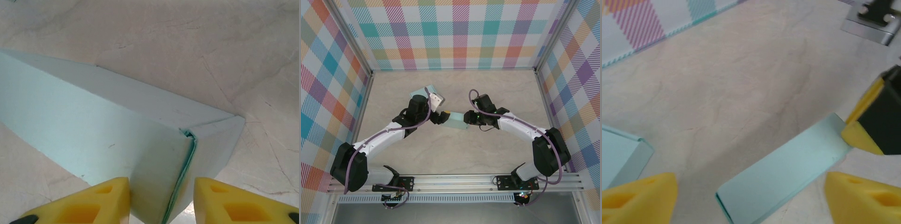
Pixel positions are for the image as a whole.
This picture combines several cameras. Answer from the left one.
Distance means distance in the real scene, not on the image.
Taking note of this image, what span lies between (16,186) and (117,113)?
0.294 m

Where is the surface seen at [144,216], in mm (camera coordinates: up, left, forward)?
(-40, 2, 90)

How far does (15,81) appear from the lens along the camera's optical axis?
13.3 cm

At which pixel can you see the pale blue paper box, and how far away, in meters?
(83, 115), 0.106 meters

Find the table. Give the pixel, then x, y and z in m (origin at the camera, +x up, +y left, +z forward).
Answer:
[256,28], at (0.059, -0.076, 0.160)

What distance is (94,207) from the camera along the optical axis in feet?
0.236

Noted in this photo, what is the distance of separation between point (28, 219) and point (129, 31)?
185 millimetres

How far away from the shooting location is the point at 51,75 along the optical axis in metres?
0.117

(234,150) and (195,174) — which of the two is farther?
(234,150)

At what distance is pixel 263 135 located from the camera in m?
0.162

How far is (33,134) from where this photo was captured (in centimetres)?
12.5

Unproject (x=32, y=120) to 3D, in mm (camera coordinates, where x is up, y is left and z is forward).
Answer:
(-5, 62, 125)

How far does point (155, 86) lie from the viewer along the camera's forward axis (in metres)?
0.205

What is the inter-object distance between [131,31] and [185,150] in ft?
0.534

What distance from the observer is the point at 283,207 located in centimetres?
6.6

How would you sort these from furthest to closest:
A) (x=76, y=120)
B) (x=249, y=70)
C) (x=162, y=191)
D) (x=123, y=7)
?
(x=123, y=7)
(x=249, y=70)
(x=76, y=120)
(x=162, y=191)

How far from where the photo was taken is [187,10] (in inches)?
7.35

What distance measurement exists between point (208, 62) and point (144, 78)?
59 mm

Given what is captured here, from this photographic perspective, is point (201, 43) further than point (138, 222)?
No
